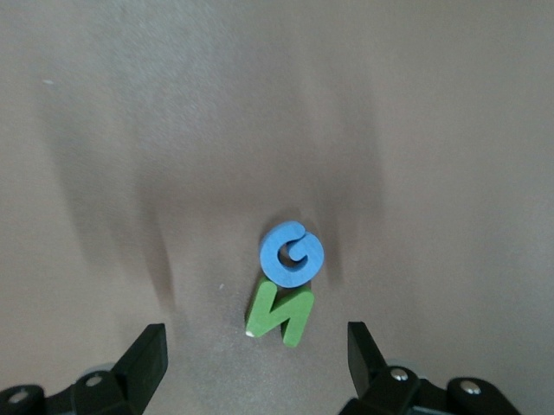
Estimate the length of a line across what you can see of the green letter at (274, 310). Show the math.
Actual size ≈ 2.9 cm
Opposite edges: (252, 304), (307, 319)
Size in the image = √((307 − 252)² + (319 − 304)²) = 57 px
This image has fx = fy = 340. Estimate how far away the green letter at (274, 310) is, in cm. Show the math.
Distance from the camera = focal length × actual size ÷ size in the image = 340 × 2.9 ÷ 57 = 17.3 cm
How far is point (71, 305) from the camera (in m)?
0.162
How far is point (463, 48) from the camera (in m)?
0.168
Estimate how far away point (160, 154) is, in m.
0.156
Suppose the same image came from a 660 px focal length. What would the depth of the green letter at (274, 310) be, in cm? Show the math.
Distance from the camera = focal length × actual size ÷ size in the image = 660 × 2.9 ÷ 57 = 33.6 cm
